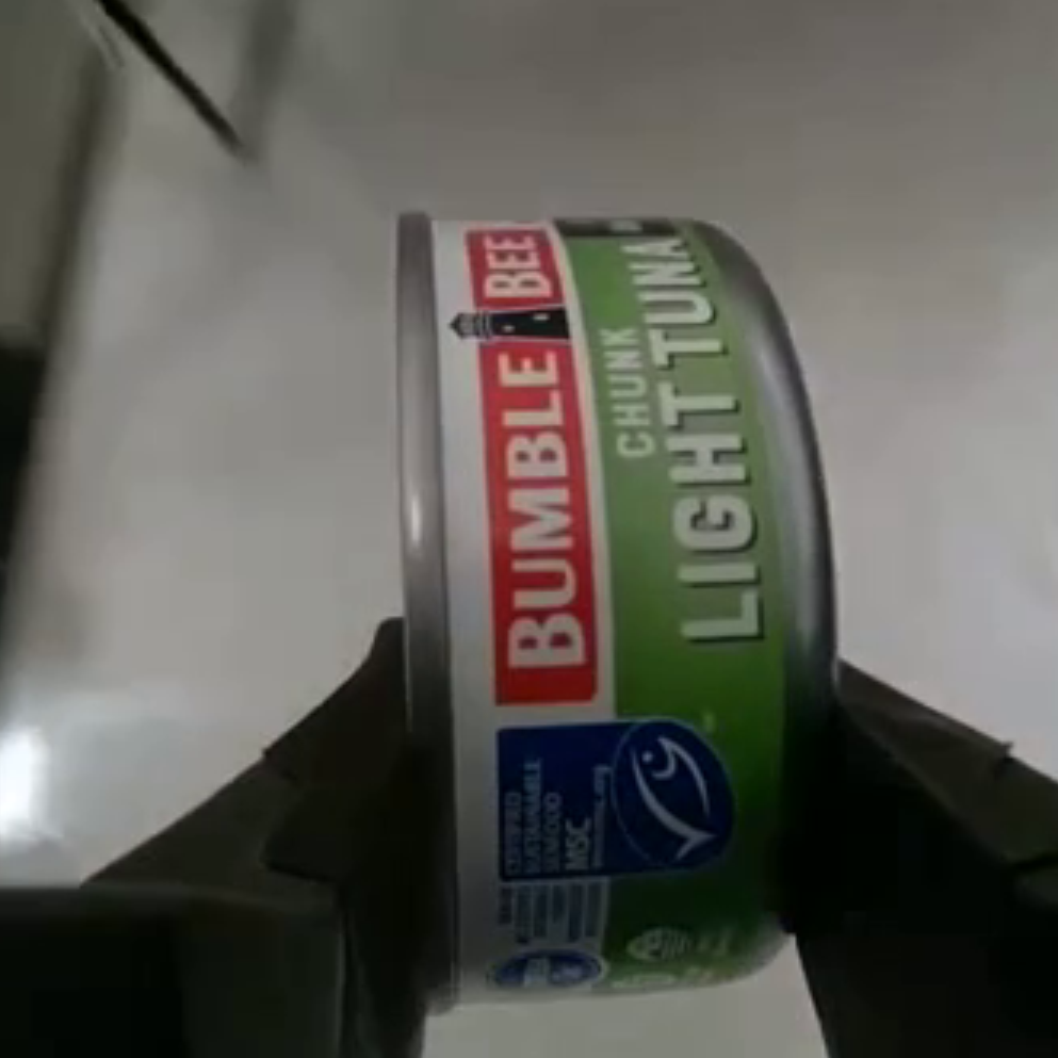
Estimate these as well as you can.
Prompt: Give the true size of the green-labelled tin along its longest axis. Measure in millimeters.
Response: 70

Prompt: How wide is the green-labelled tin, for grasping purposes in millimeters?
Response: 33

